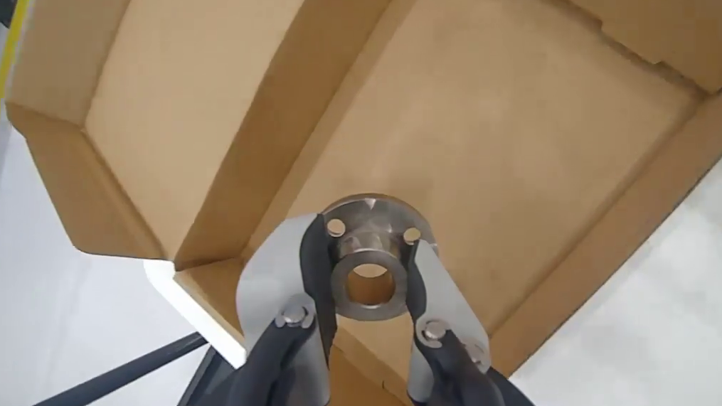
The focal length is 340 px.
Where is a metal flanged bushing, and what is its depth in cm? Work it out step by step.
Location: (373, 231)
Edges: (375, 194), (389, 318)
Apparent span = √((389 − 375)² + (318 − 194)²) = 125 px
Real span ≈ 5.0 cm
Distance = focal length × real span ÷ apparent span = 340 × 5.0 ÷ 125 = 13.6 cm
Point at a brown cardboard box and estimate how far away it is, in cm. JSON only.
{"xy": [241, 51], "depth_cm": 20.7}
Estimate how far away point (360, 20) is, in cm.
22.2
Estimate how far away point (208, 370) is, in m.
0.538
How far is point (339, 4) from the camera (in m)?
0.203
